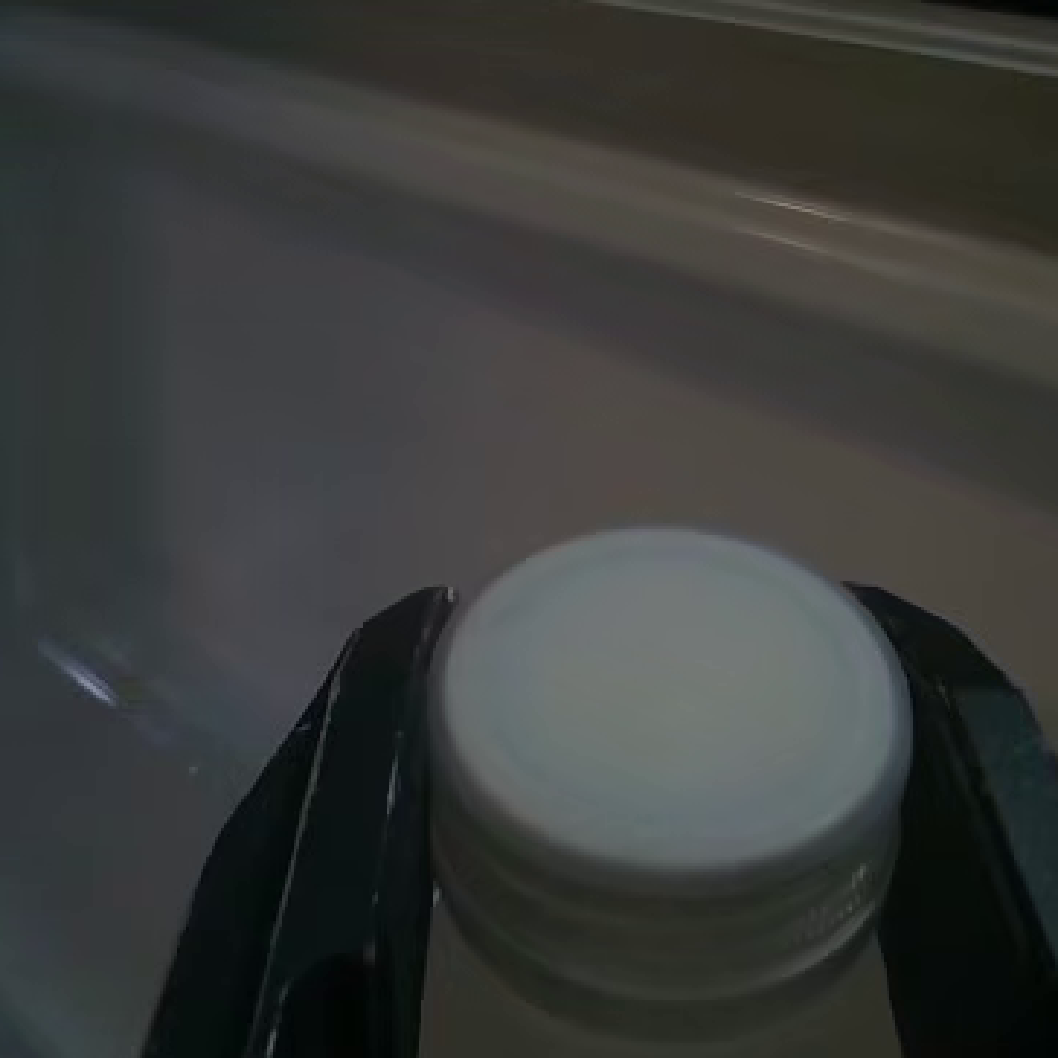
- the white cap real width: 3.2 centimeters
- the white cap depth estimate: 8.3 centimeters
